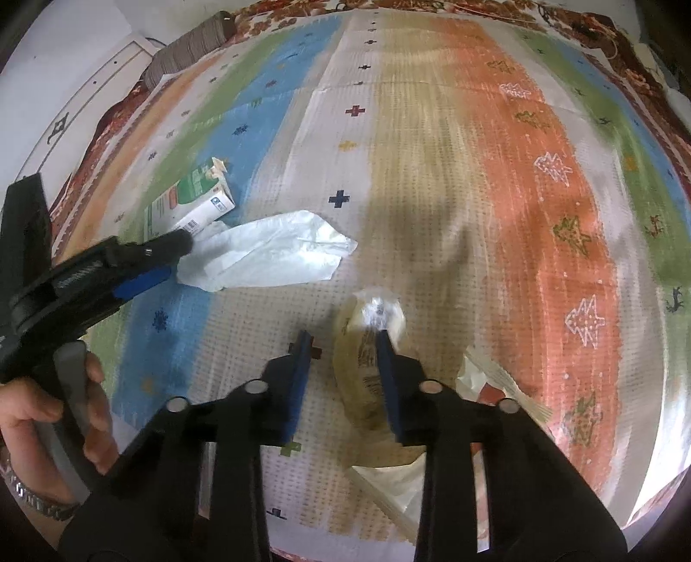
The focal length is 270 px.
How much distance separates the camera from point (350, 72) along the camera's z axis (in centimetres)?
27.9

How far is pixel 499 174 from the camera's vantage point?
0.181m

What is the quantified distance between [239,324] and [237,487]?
0.145 m

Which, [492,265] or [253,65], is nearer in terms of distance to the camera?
[492,265]

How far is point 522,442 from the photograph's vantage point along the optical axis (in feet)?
0.164

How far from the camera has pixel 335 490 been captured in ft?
0.388

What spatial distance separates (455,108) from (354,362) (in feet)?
0.840

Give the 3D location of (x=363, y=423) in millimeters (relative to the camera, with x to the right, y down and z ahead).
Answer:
(11, 82, 132)

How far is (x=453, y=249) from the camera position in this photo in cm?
16.6

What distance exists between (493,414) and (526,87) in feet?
1.231

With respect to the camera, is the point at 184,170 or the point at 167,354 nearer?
the point at 167,354

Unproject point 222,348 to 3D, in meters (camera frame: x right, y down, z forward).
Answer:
(-0.086, 0.052, 0.170)

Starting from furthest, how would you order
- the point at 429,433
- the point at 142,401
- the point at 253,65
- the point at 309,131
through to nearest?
the point at 253,65
the point at 309,131
the point at 142,401
the point at 429,433

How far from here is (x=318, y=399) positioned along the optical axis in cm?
14.4

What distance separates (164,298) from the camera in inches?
8.01

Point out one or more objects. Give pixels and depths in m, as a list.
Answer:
- striped rug [432, 181]: 0.189 m

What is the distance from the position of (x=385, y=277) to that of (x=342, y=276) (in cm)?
2.8

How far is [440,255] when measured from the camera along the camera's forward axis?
0.167 metres
